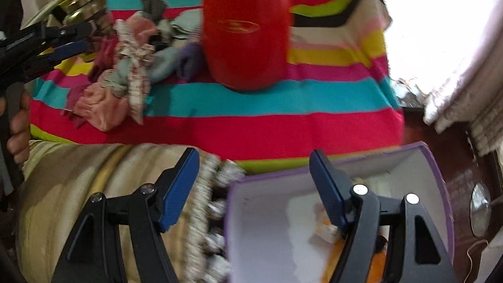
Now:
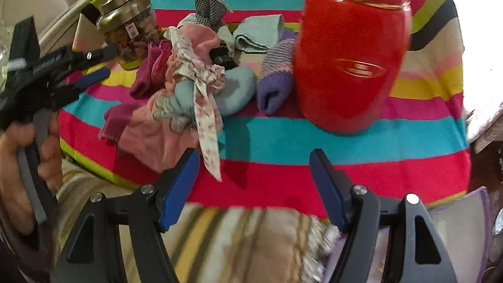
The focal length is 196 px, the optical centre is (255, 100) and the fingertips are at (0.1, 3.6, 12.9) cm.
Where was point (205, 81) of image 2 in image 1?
[138, 56]
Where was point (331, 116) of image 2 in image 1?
[231, 74]
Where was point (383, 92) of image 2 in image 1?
[279, 52]
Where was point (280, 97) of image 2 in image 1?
[192, 63]
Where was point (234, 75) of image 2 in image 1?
[161, 53]
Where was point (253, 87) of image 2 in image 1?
[175, 60]
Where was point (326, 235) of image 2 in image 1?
[224, 170]
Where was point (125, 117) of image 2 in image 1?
[82, 93]
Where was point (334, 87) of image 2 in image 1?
[226, 47]
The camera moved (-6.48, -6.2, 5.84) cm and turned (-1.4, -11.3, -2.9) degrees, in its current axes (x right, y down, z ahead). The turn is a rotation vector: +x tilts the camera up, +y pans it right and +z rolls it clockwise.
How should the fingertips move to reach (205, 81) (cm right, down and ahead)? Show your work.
In image 1: (138, 56)
Lens distortion: too large to triangulate
Depth ≈ 24.0 cm
Right of the camera ≈ -6.3 cm
Down from the camera ≈ -2.3 cm
From the fingertips = (right, down, depth) - fingertips = (-6.3, -2.3, 24.0) - (0.1, 3.6, 12.9) = (-6.4, -5.9, 11.1) cm
Is that point where the fingertips would close? no
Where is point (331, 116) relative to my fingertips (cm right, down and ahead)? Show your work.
In image 1: (231, 74)
Lens distortion: too large to triangulate
Depth ≈ 21.2 cm
Right of the camera ≈ 8.8 cm
Down from the camera ≈ 1.9 cm
From the fingertips = (right, down, depth) - fingertips = (8.8, 1.9, 21.2) - (0.1, 3.6, 12.9) = (8.7, -1.7, 8.3) cm
Is that point where the fingertips would close? no
